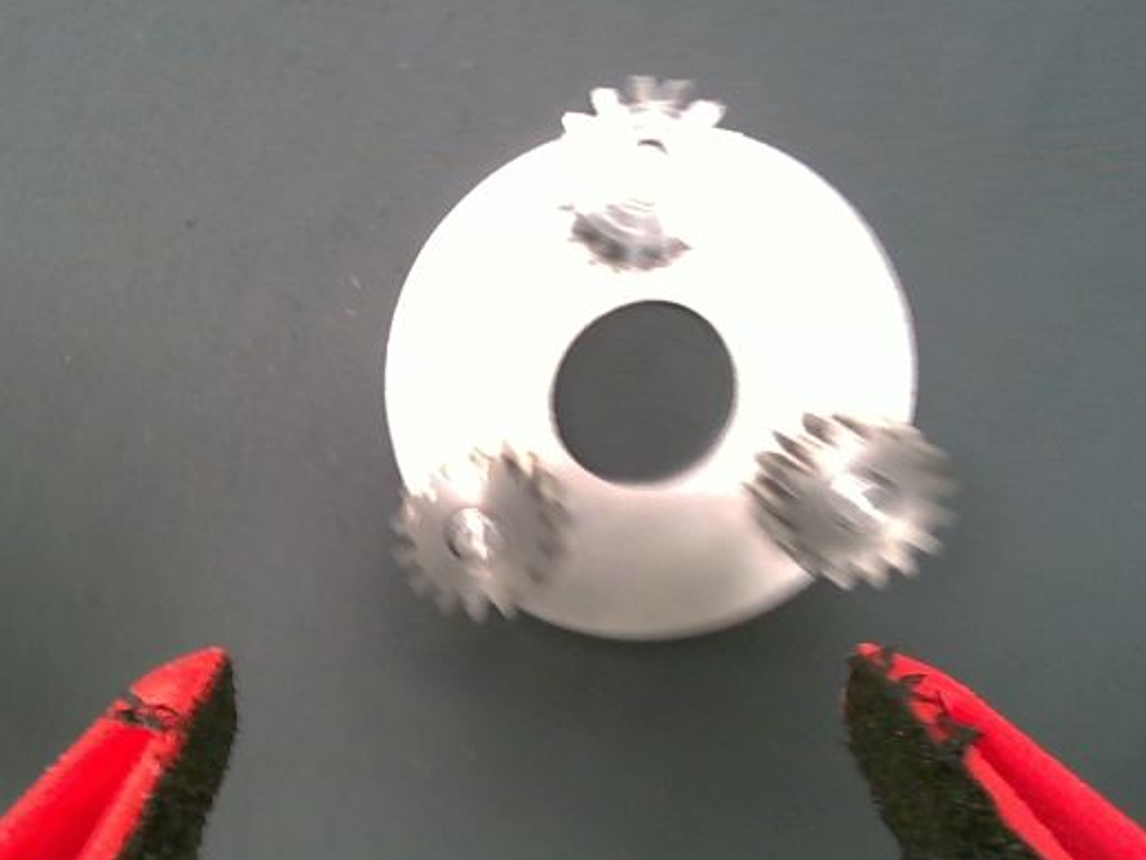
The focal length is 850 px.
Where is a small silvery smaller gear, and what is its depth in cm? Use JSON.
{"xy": [629, 147], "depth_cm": 21.4}
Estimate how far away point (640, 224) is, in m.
0.22
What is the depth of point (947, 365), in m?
0.23
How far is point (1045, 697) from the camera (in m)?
0.25
